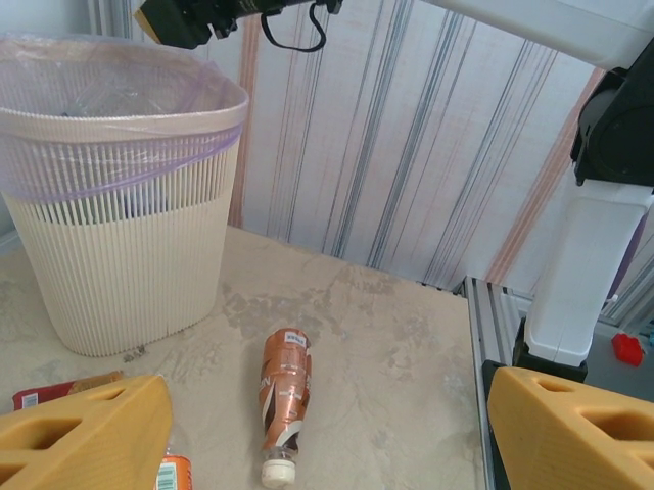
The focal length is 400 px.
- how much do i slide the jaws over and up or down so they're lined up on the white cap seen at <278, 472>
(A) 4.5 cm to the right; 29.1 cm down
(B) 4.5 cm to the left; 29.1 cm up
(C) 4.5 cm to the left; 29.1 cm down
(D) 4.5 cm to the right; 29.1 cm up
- C
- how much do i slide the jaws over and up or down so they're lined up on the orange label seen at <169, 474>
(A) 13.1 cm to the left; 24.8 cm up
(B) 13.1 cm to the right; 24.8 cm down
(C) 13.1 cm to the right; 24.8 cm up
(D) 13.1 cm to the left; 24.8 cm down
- D
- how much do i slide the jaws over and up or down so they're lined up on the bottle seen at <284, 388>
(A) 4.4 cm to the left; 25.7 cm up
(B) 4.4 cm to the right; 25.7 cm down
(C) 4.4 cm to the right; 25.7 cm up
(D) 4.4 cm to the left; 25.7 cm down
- D
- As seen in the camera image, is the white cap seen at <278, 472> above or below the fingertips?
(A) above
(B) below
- B
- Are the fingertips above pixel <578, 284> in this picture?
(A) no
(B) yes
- A
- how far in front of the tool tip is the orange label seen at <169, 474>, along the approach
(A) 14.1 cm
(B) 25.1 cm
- A
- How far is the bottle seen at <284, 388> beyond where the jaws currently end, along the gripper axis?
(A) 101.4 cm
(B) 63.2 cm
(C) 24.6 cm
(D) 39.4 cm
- C
